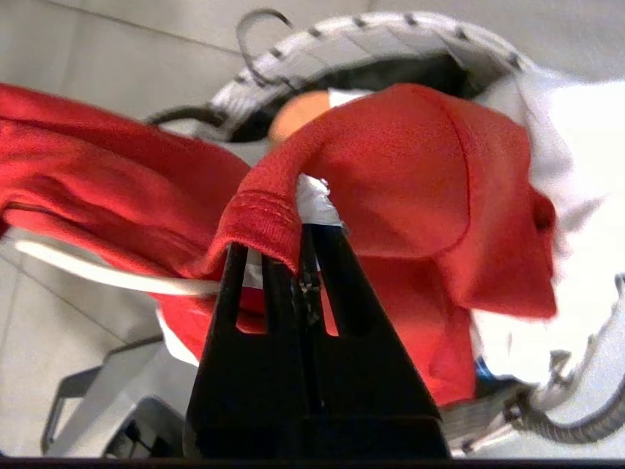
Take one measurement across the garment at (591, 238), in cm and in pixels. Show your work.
Real size ≈ 15.6 cm
Edge pixels: (590, 335), (594, 84)
Size in pixels = √((594 - 590)² + (335 - 84)²) = 251 px
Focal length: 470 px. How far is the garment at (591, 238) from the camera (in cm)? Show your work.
Depth = focal length × real size / size in pixels = 470 × 15.6 / 251 = 29.2 cm
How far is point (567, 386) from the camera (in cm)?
31.3
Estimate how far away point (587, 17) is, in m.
0.561
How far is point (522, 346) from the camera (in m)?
0.310
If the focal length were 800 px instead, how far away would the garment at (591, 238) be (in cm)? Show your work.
Depth = focal length × real size / size in pixels = 800 × 15.6 / 251 = 49.7 cm
